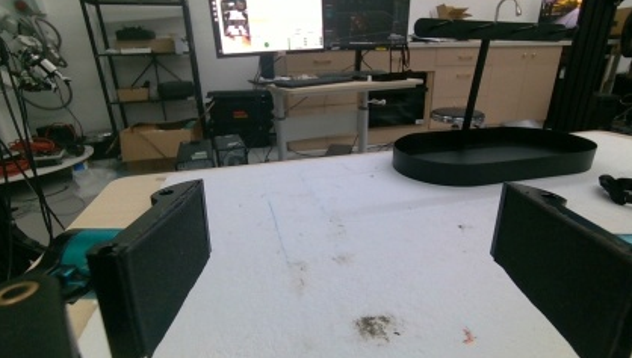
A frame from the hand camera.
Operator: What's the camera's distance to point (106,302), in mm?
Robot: 60 millimetres
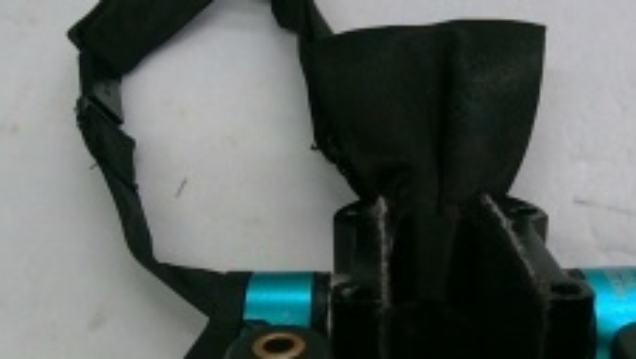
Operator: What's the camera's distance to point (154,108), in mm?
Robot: 152 millimetres
